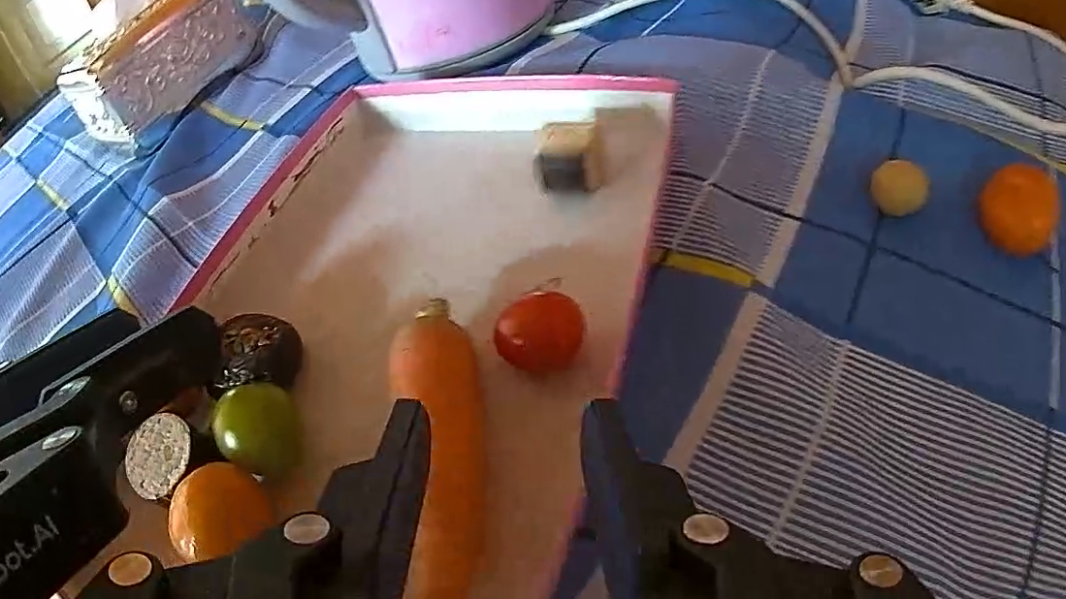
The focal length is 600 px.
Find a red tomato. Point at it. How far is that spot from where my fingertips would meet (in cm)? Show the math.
Where the fingertips would meet: pixel (509, 419), depth ≈ 12.9 cm
Red tomato: pixel (537, 333), depth ≈ 19.3 cm
Ahead = object depth - fingertip depth = 19.3 - 12.9 = 6.4 cm
Right of the fingertips ≈ 1.0 cm
Down from the fingertips ≈ -1.1 cm
Distance = √(ahead² + right² + down²) = √(6.4² + 1.0² + (-1.1)²) = 6.6 cm
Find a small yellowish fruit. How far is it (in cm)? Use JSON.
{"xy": [897, 186], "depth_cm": 21.3}
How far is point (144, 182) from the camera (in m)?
0.385
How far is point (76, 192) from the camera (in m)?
0.444
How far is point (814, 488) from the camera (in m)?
0.157
